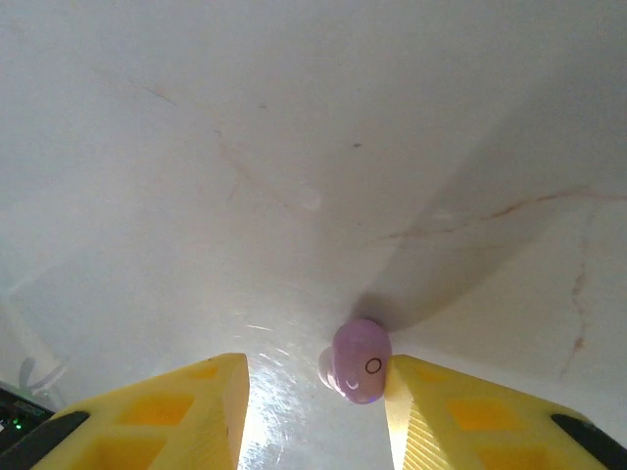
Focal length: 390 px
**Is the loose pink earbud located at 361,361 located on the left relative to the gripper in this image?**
no

